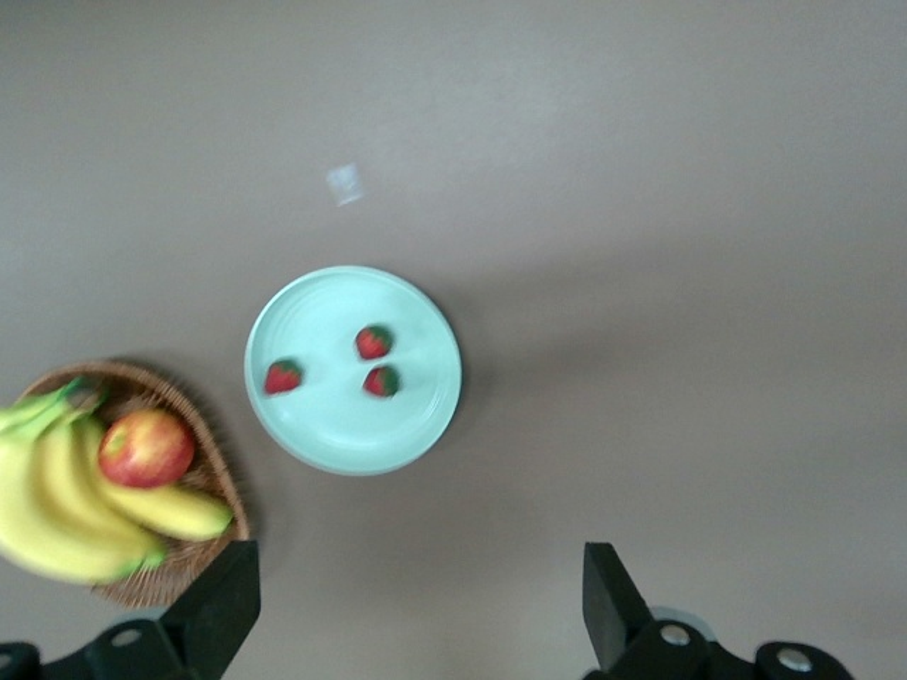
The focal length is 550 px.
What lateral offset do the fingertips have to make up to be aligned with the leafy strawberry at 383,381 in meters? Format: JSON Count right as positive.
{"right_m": -0.058}

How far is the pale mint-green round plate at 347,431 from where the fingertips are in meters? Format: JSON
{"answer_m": 0.388}

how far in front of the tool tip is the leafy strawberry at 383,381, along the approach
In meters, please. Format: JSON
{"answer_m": 0.339}

